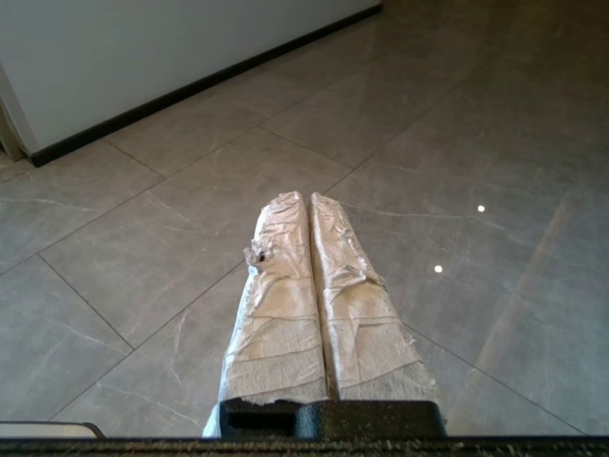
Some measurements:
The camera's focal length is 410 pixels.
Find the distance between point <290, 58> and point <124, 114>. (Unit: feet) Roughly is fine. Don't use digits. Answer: three feet
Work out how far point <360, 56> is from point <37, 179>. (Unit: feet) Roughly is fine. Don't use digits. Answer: five feet
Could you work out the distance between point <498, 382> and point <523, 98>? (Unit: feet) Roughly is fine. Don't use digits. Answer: four feet
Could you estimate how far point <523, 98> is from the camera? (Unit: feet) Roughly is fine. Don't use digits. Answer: six feet
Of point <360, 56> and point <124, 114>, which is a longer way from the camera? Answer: point <360, 56>
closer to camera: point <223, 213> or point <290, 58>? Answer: point <223, 213>
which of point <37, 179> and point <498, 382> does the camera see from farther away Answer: point <37, 179>
